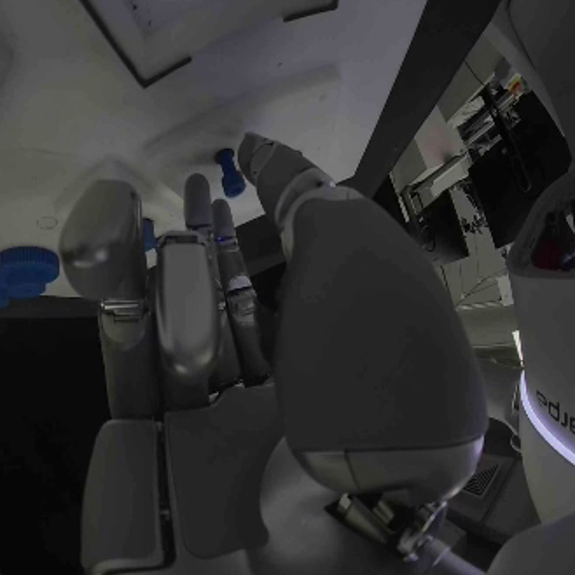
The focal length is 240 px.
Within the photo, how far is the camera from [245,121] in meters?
0.108

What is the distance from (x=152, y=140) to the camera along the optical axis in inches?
3.82

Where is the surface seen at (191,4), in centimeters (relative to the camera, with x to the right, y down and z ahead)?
(-2.6, -5.8, 4.0)

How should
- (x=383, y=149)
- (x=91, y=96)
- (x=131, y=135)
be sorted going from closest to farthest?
(x=91, y=96) → (x=131, y=135) → (x=383, y=149)

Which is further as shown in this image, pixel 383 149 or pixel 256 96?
pixel 383 149

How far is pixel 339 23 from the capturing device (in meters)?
0.075

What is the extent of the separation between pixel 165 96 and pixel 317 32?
0.234 ft

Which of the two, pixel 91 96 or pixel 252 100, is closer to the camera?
pixel 91 96

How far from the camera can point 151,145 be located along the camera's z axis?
0.326ft

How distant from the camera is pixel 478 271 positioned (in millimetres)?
3176

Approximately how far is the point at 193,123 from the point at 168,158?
25 millimetres

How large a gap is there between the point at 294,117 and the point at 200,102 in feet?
0.180

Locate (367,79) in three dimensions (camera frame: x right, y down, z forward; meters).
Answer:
(0.051, -0.101, 0.116)

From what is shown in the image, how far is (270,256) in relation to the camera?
48.9 centimetres

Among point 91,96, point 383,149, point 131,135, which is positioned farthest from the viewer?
point 383,149

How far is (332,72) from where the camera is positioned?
100 mm

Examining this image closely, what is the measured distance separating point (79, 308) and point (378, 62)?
44.1 cm

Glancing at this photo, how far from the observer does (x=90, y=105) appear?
6.2cm

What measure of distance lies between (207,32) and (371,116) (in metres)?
0.148

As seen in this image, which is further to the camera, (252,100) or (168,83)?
(252,100)

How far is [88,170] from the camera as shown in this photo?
89 millimetres

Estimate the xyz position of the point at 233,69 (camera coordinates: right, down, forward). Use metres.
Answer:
(-0.024, -0.075, 0.082)

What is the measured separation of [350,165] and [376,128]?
0.053 metres
